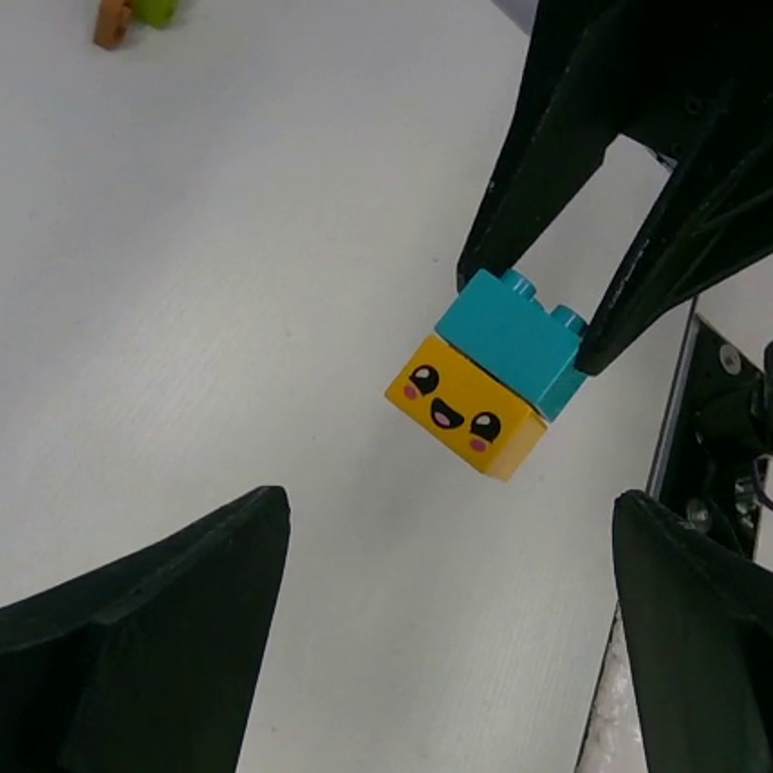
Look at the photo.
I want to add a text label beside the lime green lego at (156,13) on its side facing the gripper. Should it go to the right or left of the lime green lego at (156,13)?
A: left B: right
B

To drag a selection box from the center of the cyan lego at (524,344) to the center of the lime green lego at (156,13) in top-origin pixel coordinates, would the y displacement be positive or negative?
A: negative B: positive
A

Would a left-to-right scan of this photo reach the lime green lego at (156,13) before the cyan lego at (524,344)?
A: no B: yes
B

